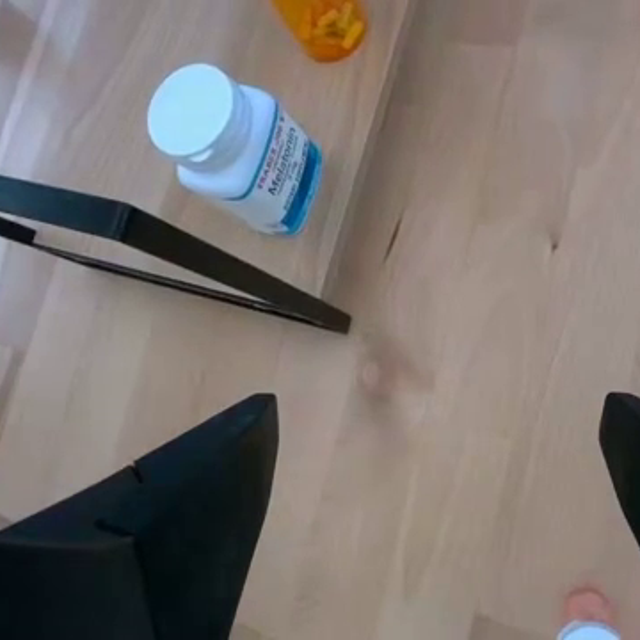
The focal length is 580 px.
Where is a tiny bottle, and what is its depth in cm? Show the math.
Pixel: (329, 38)
Edges: (290, 31), (365, 31)
Apparent span = 365 − 290 = 75 px
True span ≈ 3.9 cm
Distance from the camera = focal length × true span ÷ apparent span = 580 × 3.9 ÷ 75 = 30.2 cm
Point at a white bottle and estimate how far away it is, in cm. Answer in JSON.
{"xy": [246, 157], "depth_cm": 23.8}
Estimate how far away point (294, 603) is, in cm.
31.0
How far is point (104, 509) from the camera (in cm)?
6.4
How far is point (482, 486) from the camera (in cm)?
29.2
